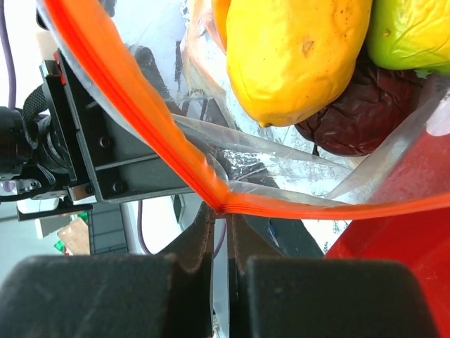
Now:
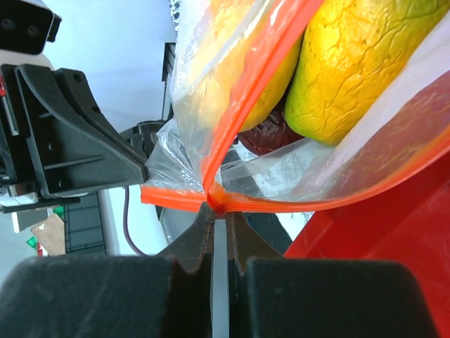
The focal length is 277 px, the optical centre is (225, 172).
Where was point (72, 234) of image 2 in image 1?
[96, 237]
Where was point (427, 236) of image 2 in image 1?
out of view
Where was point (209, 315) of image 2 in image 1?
on the gripper
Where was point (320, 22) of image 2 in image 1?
out of view
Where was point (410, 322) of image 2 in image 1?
on the gripper
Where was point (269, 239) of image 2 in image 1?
[293, 244]
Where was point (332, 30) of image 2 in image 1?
out of view
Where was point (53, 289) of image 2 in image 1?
on the gripper
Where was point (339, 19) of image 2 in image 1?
out of view
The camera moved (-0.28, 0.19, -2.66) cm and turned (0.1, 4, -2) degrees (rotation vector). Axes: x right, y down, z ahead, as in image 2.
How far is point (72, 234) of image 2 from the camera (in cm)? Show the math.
Match in image 1: (96, 237)
Lens distortion: small
With the camera's turn undone = (96, 237) rotated by (-0.1, -4, 2) degrees = (69, 235)
Parallax in x = 69 - 72 = -3 px, too small to triangulate
Estimated depth ~ 208.0 cm
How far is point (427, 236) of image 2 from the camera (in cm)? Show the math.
Match in image 1: out of view, so can't triangulate
Estimated depth ~ 17.6 cm
